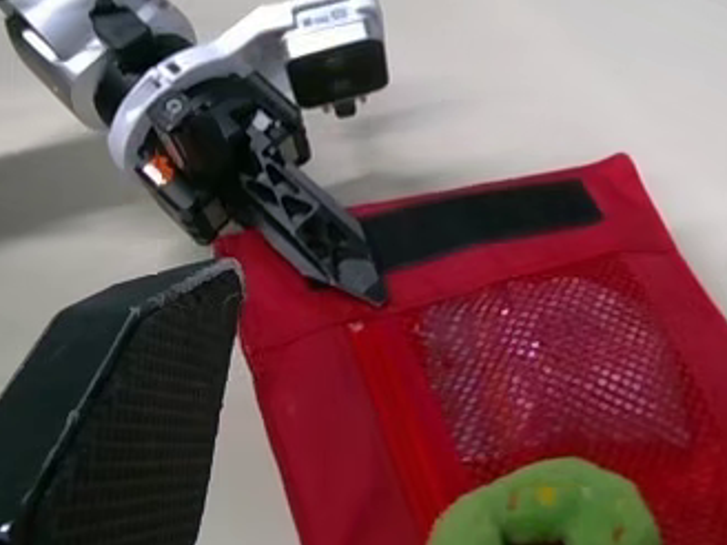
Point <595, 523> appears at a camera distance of 252 mm.
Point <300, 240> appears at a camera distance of 329 mm.
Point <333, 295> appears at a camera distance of 337 mm.
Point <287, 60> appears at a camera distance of 330 mm.
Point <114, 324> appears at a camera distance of 77 mm.
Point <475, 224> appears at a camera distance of 370 mm.
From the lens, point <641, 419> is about 300 mm away.
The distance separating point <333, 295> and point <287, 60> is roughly 91 mm.
